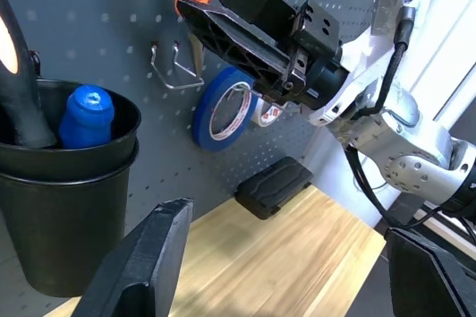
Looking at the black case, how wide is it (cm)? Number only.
8
